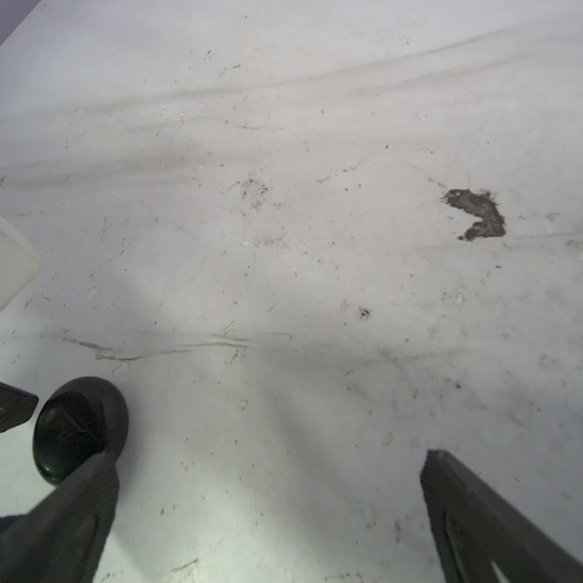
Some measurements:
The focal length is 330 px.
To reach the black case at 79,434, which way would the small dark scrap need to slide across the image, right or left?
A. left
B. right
A. left
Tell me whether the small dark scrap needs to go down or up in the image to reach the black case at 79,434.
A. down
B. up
A. down
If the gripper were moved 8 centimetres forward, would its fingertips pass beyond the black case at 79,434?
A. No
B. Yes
B. Yes
